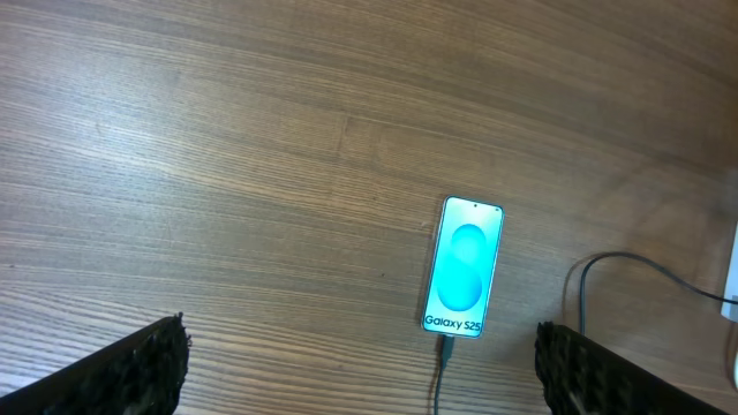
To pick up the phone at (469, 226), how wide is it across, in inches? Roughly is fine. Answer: 3 in.
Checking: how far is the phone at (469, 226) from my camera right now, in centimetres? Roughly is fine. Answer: 40 cm.
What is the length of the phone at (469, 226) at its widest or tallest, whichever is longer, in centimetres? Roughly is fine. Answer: 15 cm.
